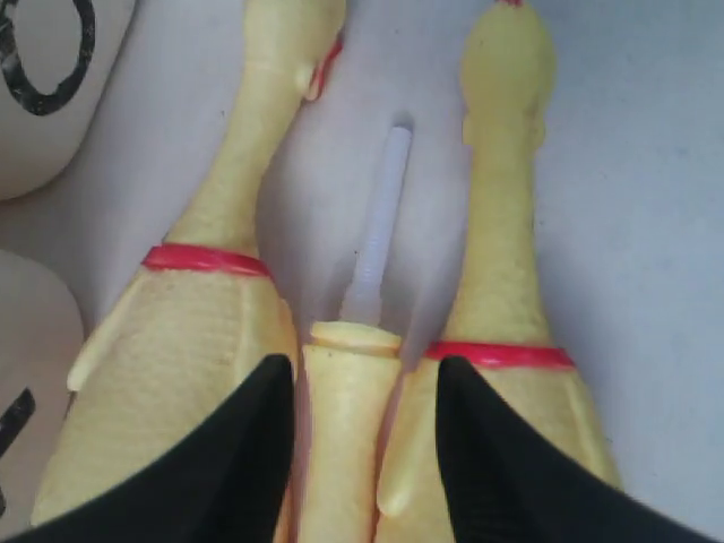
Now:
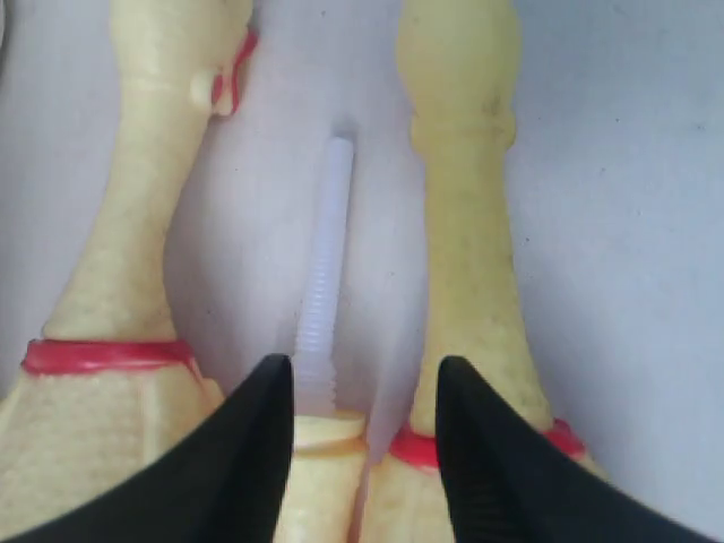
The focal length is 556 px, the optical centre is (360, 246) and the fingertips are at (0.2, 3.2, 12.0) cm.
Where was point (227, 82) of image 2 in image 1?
[318, 75]
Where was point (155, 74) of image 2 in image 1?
[273, 59]
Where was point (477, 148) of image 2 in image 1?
[517, 141]
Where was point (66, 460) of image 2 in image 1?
[183, 329]
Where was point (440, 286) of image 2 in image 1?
[476, 236]
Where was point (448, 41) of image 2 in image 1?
[504, 59]
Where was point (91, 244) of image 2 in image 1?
[210, 177]
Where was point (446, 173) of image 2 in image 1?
[490, 156]
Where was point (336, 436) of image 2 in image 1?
[380, 343]
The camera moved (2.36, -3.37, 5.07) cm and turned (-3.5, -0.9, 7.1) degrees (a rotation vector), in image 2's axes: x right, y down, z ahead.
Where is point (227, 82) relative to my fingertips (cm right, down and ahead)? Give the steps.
Same point in image 1: (318, 75)
Lens distortion: small
Corrected for the turn = (318, 75) rotated by (3.5, 0.9, -7.1) degrees = (303, 44)
Shift in x = 303 - 227 = 76 px
Pixels from centre = 303 - 360 = -57 px
Depth = (focal length · move right - pixels from centre · move ahead) / shift = (556 · 2.36 - (-57) · 5.07) / 76 = (1312.16 - (-288.99)) / 76 = 1601.15 / 76 = 21.1 cm
Right of the camera = (x - centre x) · depth / focal length = (227 - 360) · 21.1 / 556 = -5.0 cm
Down from the camera = (y - centre y) · depth / focal length = (82 - 246) · 21.1 / 556 = -6.2 cm
From the fingertips = (right, down, depth) - fingertips = (-5.0, -6.2, 21.1) - (0.2, 3.2, 12.0) = (-5.2, -9.4, 9.1) cm
Between the fingers? no
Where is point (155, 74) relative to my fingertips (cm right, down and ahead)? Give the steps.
Same point in image 1: (273, 59)
Lens distortion: small
Corrected for the turn = (273, 59) rotated by (3.5, 0.9, -7.1) degrees = (255, 33)
Shift in x = 255 - 155 = 100 px
Pixels from centre = 255 - 360 = -105 px
Depth = (focal length · move right - pixels from centre · move ahead) / shift = (556 · 2.36 - (-105) · 5.07) / 100 = (1312.16 - (-532.35)) / 100 = 1844.51 / 100 = 18.4 cm
Right of the camera = (x - centre x) · depth / focal length = (155 - 360) · 18.4 / 556 = -6.8 cm
Down from the camera = (y - centre y) · depth / focal length = (74 - 246) · 18.4 / 556 = -5.7 cm
From the fingertips = (right, down, depth) - fingertips = (-6.8, -5.7, 18.4) - (0.2, 3.2, 12.0) = (-7.0, -8.9, 6.4) cm
Between the fingers? no
